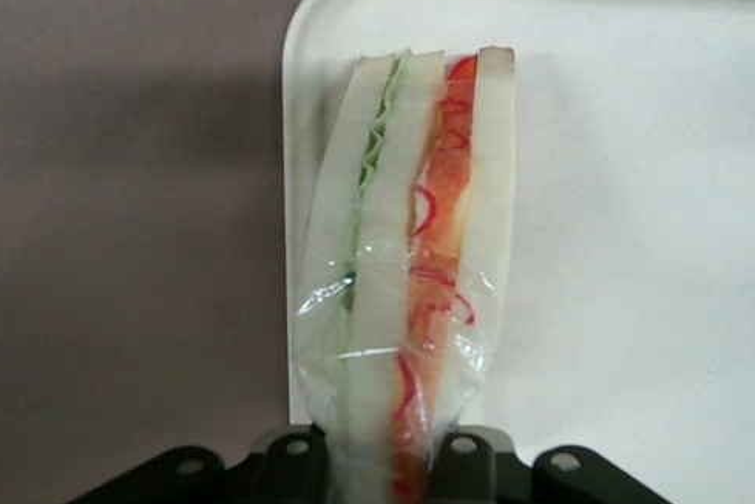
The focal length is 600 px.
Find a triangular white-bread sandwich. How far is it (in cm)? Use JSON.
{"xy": [402, 275], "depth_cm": 12.8}
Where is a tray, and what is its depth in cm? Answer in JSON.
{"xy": [718, 325], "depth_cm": 22.9}
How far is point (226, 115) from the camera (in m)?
0.200
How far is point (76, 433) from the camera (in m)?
0.232
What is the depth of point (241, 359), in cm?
22.5
